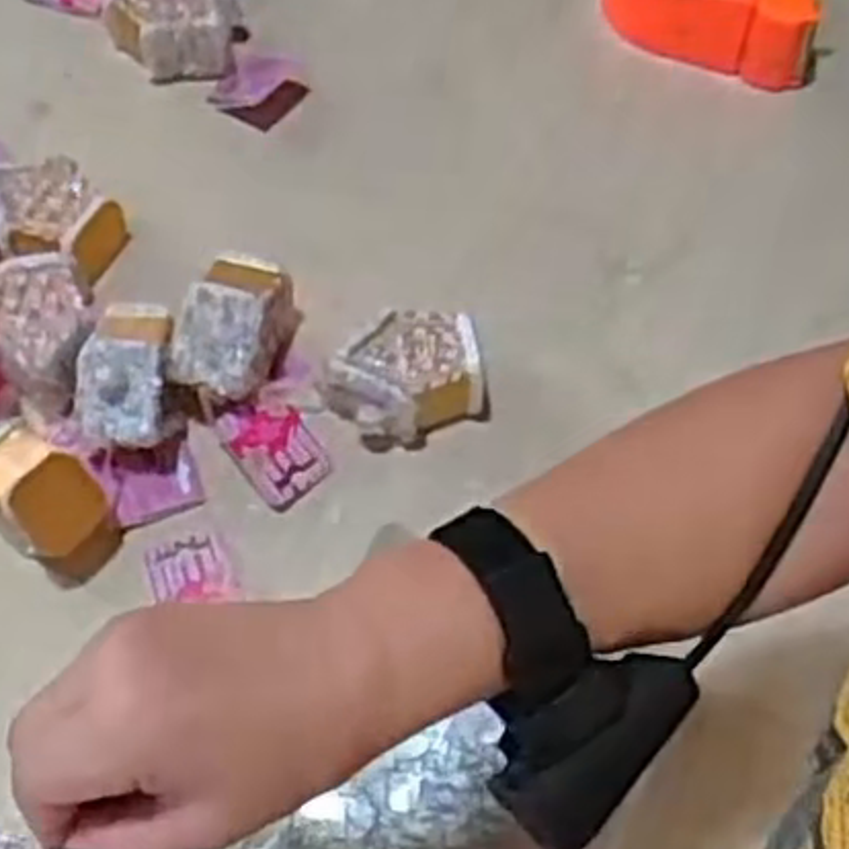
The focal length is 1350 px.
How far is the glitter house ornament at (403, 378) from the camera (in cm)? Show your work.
Endpoints: (321, 381), (486, 381)
Real size ~ 9.3 cm
Size in the image = 486 - 321 = 165 px
Depth = focal length * real size / size in the image = 1350 * 9.3 / 165 = 76.1 cm
